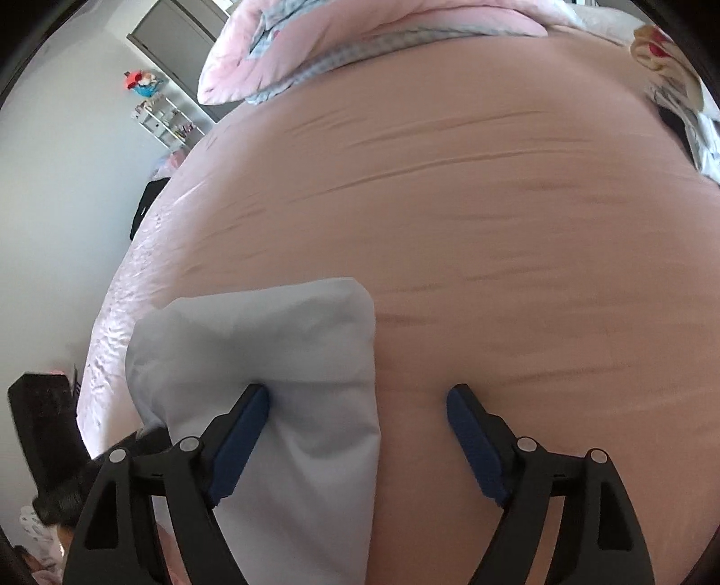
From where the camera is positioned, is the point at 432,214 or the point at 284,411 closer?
the point at 284,411

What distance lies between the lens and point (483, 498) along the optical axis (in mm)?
92

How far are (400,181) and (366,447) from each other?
183 mm

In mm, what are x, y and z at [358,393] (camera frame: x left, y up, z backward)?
(1, -34, -112)

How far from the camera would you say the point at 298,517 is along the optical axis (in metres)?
0.100

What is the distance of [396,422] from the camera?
12.7 centimetres

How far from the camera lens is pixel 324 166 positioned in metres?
0.262

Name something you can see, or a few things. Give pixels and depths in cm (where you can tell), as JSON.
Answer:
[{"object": "pink quilt", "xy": [360, 35]}, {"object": "garment", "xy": [269, 351], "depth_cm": 11.6}]

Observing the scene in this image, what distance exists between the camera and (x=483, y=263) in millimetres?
137

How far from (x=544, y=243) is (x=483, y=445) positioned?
0.362 feet

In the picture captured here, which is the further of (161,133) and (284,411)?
(161,133)

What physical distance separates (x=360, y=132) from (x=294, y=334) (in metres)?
0.257

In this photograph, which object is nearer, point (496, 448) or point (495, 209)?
point (496, 448)

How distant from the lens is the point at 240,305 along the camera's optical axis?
0.396 feet

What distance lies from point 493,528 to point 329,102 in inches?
21.15

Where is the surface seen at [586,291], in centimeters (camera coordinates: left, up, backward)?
(-11.1, 1.1, -10.3)

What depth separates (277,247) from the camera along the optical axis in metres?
0.238

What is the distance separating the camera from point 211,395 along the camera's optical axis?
0.126 meters
